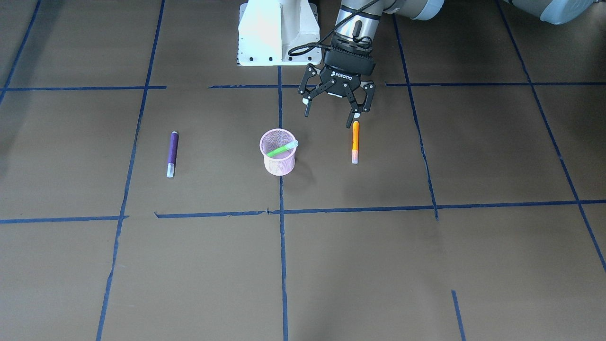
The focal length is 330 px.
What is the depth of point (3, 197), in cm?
81.5
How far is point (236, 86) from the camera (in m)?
0.991
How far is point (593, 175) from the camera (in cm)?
92.1
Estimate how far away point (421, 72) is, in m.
1.046
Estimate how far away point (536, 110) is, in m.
1.003
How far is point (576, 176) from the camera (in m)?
0.918
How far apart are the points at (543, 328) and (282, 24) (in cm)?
101.6
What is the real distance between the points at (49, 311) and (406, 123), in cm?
100.6
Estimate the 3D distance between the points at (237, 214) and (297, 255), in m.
0.183
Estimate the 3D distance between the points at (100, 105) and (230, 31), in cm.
46.0
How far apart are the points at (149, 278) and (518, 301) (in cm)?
86.7
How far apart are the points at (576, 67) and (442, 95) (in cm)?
49.1
